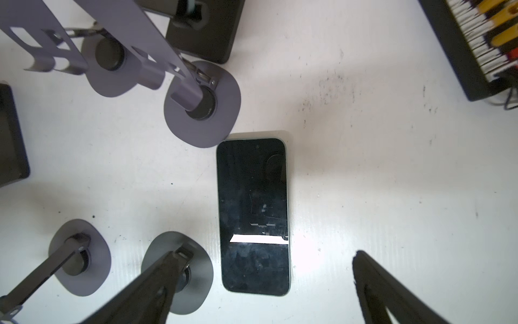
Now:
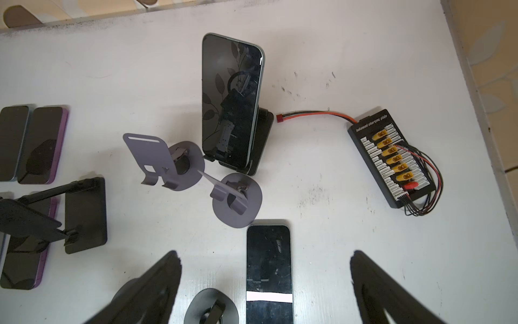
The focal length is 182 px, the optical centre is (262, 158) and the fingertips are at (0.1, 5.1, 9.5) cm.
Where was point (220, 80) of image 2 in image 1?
out of view
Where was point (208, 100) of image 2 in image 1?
out of view
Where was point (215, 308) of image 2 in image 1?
[180, 258]
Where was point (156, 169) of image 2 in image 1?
[39, 39]
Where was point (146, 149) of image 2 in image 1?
out of view
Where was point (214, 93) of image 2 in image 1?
out of view
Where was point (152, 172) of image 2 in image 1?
[37, 49]
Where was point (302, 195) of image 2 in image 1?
[307, 90]
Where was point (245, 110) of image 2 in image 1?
out of view
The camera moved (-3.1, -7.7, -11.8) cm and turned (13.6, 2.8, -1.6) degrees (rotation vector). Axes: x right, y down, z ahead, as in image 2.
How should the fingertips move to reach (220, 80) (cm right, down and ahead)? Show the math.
Match in image 1: out of view, so can't triangulate
Depth ≈ 20.8 cm
Right of the camera ≈ -4.9 cm
Down from the camera ≈ -8.3 cm
Offset = (right, down, depth) - fingertips = (-4.9, -8.3, 20.8) - (0.1, 5.1, 9.5) = (-5.0, -13.4, 11.3) cm
Would the fingertips close on that exact spot? no
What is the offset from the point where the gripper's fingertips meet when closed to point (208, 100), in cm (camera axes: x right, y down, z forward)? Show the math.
Match in image 1: out of view, so can't triangulate
Depth ≈ 22.4 cm
Right of the camera ≈ -6.7 cm
Down from the camera ≈ -6.6 cm
Offset = (right, down, depth) - fingertips = (-6.7, -6.6, 22.4) - (0.1, 5.1, 9.5) = (-6.8, -11.7, 12.9) cm
Would the fingertips close on that exact spot? no
